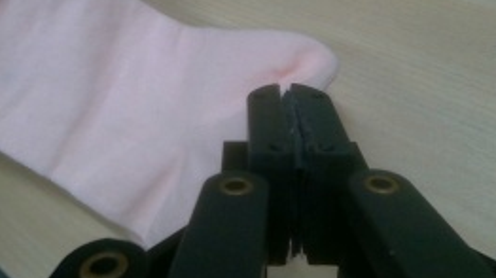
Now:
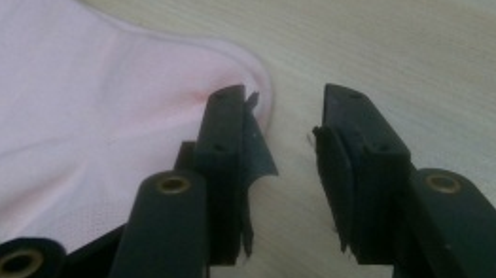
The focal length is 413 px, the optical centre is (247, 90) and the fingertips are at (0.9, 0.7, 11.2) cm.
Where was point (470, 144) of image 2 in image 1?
out of view
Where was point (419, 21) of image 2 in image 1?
[464, 31]
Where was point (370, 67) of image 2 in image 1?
[421, 75]
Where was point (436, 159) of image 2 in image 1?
[485, 155]
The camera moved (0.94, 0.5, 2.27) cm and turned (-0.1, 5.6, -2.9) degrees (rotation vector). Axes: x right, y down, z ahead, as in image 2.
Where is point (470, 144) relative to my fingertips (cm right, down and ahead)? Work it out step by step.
In image 1: out of view, so can't triangulate
Depth by eye ≈ 12.9 cm
Right of the camera = (x - centre x) * depth / focal length = (470 - 247) * 12.9 / 413 = 7.0 cm
Down from the camera = (y - centre y) * depth / focal length = (144 - 90) * 12.9 / 413 = 1.7 cm
From the fingertips = (right, down, depth) - fingertips = (7.0, 1.7, 12.9) - (0.9, 0.7, 11.2) = (6.1, 1.0, 1.7) cm
Between the fingers? no
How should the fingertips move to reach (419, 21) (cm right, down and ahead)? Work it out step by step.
In image 1: (464, 31)
Lens distortion: small
With the camera's turn undone = (464, 31) rotated by (0.1, -5.6, 2.9) degrees = (417, 42)
Disparity in y = 42 - 21 = 21 px
Pixels from centre = 42 - 90 = -48 px
Depth = (focal length * move down - pixels from centre * move ahead) / disparity = (413 * 0.5 - (-48) * 2.27) / 21 = (206.5 - (-108.96)) / 21 = 315.46 / 21 = 15.0 cm
Right of the camera = (x - centre x) * depth / focal length = (419 - 247) * 15.0 / 413 = 6.2 cm
Down from the camera = (y - centre y) * depth / focal length = (21 - 90) * 15.0 / 413 = -2.5 cm
From the fingertips = (right, down, depth) - fingertips = (6.2, -2.5, 15.0) - (0.9, 0.7, 11.2) = (5.3, -3.2, 3.8) cm
Between the fingers? no
